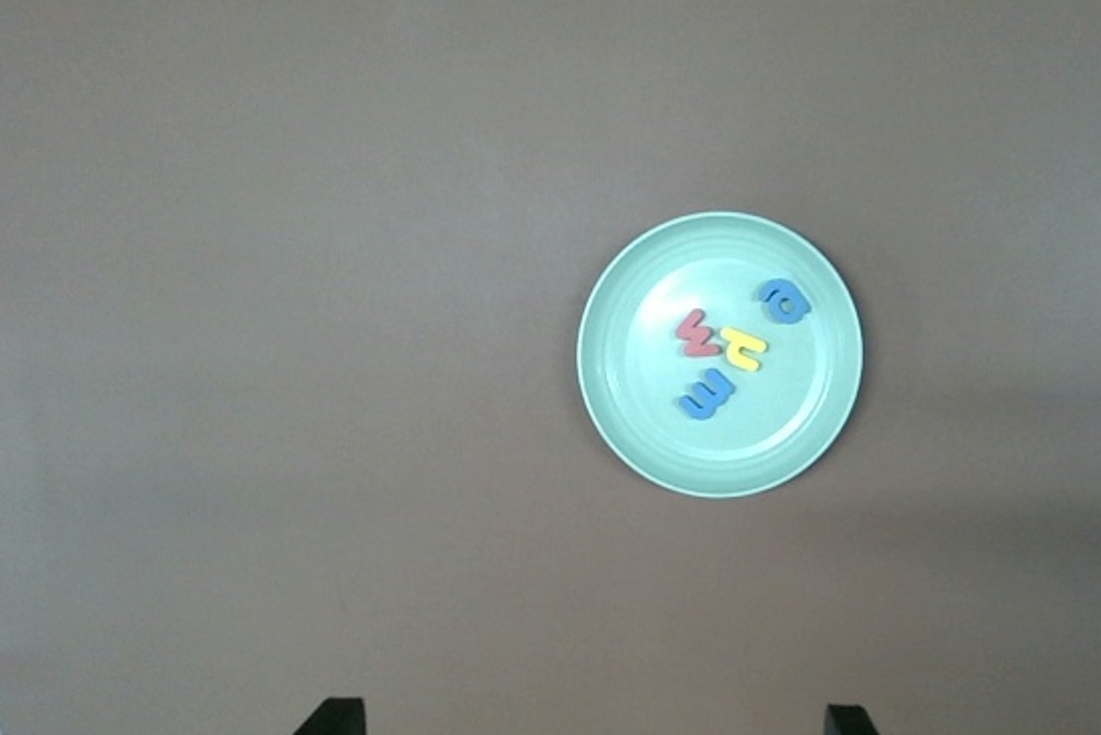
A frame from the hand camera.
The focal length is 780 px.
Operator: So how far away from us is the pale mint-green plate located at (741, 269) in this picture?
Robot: It's about 0.551 m away.
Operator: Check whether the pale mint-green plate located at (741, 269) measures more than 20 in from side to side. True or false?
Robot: false
